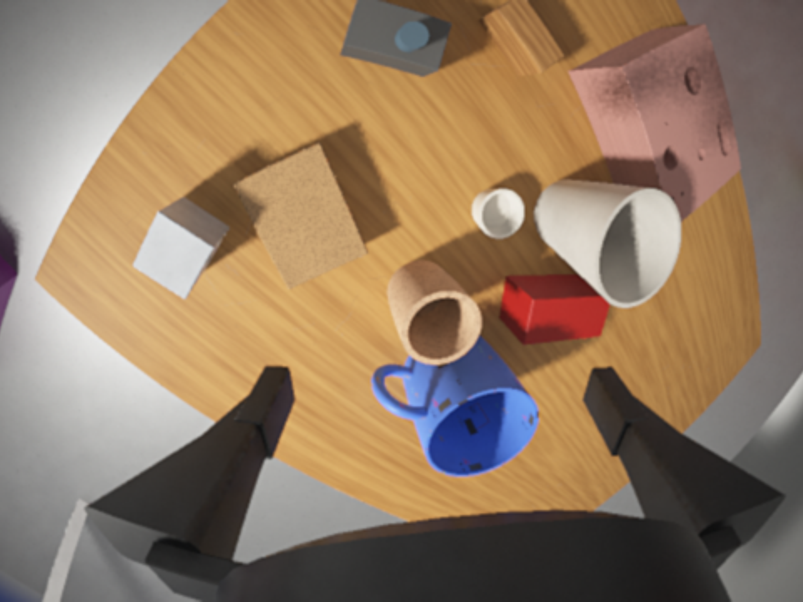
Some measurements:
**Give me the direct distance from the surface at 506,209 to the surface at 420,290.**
~10.5 cm

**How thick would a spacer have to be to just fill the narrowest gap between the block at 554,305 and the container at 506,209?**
~4.3 cm

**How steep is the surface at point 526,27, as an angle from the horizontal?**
~1°

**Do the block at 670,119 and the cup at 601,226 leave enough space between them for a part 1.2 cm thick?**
Yep

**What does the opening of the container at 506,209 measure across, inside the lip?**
~3.4 cm

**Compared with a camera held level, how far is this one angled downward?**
~62°

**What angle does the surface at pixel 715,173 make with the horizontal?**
~0°

